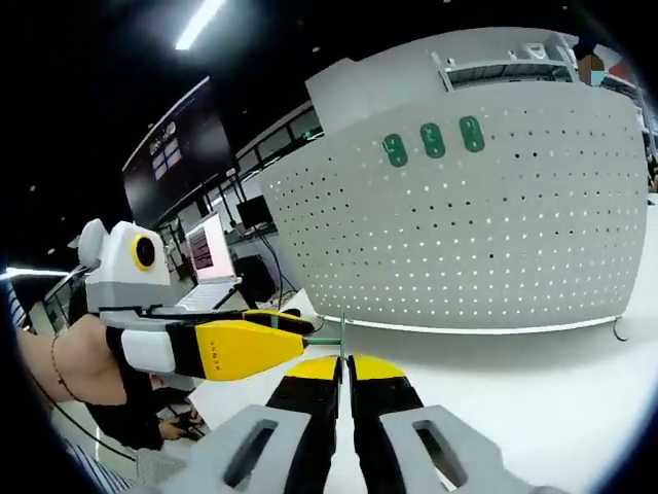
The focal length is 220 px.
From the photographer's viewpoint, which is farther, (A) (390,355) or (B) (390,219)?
(A) (390,355)

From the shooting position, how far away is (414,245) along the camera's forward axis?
307 mm

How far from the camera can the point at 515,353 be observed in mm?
233

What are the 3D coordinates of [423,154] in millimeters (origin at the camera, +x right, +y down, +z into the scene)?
(102, -123, 240)

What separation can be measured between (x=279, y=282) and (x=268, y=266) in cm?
24.8

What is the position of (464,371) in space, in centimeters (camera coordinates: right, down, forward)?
(18.7, 18.1, 25.9)

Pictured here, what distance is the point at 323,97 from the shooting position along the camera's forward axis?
245.7 cm

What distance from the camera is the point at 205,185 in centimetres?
52.0

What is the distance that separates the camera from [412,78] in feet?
6.25

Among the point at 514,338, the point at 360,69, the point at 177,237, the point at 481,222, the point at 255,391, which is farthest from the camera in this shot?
the point at 177,237

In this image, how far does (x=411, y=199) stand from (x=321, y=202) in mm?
154

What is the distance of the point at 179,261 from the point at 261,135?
310.9 centimetres

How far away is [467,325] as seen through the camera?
316 mm

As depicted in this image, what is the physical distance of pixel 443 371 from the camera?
27.7 cm

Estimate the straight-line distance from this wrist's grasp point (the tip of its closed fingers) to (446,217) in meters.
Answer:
0.21

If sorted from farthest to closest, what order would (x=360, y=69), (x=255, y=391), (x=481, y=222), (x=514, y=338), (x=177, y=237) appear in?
(x=177, y=237) > (x=360, y=69) > (x=255, y=391) > (x=514, y=338) > (x=481, y=222)

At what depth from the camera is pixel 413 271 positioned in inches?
12.92

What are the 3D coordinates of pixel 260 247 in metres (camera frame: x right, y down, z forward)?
(-1.013, -0.068, 2.579)

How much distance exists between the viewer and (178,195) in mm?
529

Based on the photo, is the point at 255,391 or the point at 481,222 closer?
the point at 481,222

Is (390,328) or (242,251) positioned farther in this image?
(242,251)

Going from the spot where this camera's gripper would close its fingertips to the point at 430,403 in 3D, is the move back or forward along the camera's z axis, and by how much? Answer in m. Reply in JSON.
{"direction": "forward", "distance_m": 0.106}

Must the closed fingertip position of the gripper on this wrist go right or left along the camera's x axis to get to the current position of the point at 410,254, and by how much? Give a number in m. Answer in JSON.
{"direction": "right", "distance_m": 0.093}

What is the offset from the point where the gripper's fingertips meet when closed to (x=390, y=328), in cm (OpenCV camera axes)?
(8.6, 9.8, 28.7)

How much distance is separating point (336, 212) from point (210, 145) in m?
0.44

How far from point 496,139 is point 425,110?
0.304 ft

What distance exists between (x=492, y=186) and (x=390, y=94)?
273.2cm
